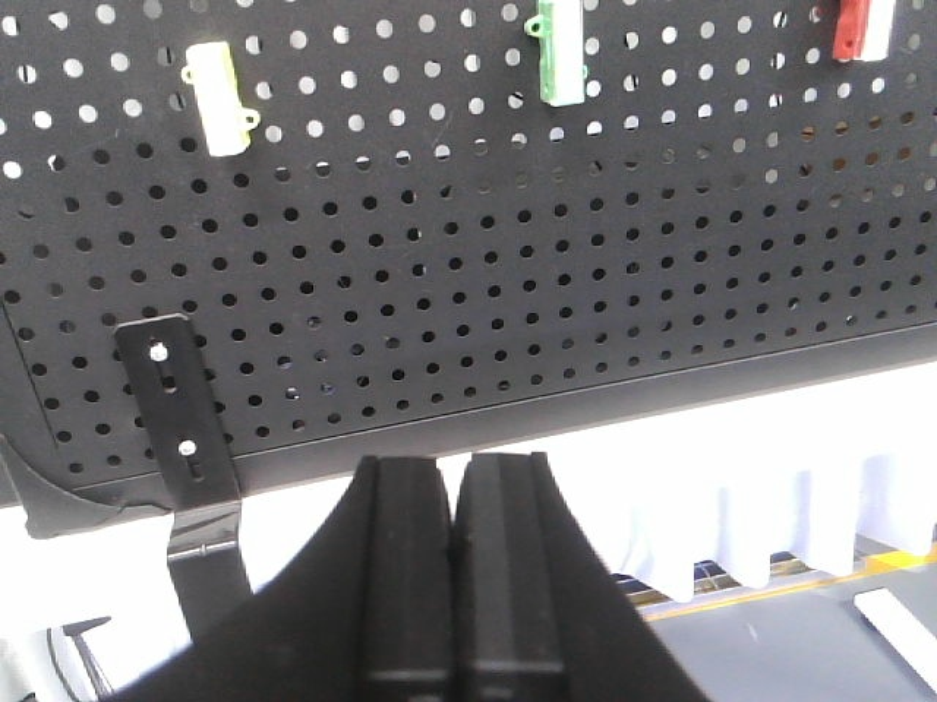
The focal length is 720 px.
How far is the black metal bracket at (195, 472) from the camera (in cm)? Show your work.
Actual size ~ 2.9 cm
Edges: (165, 479), (232, 464)
Apparent size = sqrt((232 - 165)**2 + (479 - 464)**2) = 69 px
Distance = focal length * actual size / apparent size = 720 * 2.9 / 69 = 30.3 cm
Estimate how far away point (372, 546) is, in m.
0.086
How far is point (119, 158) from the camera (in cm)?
26.5
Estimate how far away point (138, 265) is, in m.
0.280
